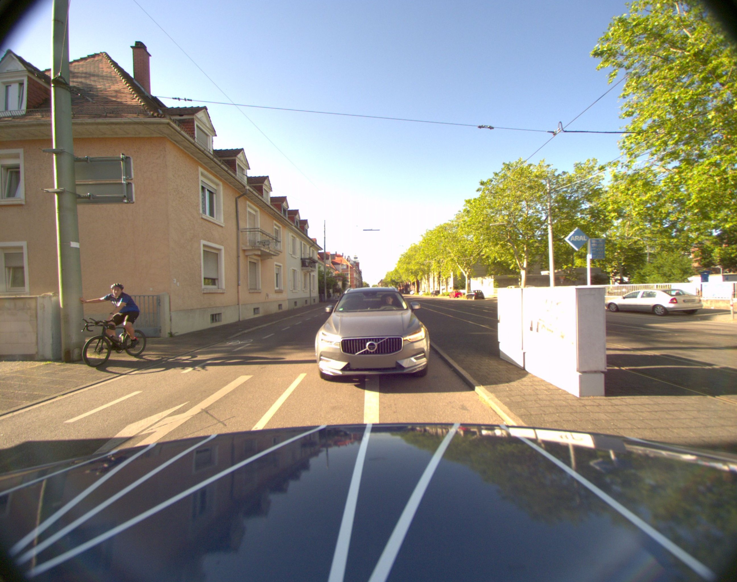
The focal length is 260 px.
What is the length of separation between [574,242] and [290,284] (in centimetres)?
2606

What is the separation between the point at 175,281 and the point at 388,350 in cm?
952

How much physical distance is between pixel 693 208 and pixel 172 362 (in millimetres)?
23369

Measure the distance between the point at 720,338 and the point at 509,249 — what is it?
92.1 ft

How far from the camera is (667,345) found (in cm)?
650

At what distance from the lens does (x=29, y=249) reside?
921 cm

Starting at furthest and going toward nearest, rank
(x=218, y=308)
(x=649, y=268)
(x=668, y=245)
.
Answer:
(x=668, y=245), (x=649, y=268), (x=218, y=308)

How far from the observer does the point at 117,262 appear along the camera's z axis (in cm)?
921

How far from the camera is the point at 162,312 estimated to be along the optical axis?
9.01 meters

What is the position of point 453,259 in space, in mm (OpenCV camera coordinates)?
(15241, -6323, 47460)

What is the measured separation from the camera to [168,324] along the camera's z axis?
919 centimetres

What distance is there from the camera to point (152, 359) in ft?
23.0

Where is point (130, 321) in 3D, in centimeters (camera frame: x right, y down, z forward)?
(-590, 69, 638)

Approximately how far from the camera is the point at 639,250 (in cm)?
4185

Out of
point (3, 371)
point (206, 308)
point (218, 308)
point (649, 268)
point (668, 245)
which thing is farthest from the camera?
point (668, 245)

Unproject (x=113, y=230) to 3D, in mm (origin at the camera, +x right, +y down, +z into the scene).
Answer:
(-9084, -2245, 9150)

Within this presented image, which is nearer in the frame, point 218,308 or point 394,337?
point 394,337

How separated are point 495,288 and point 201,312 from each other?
1637 inches

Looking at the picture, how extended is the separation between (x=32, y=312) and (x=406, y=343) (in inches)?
326

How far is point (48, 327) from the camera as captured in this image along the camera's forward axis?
579 centimetres

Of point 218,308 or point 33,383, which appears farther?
point 218,308

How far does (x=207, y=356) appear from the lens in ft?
24.1

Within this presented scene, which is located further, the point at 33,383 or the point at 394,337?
the point at 33,383
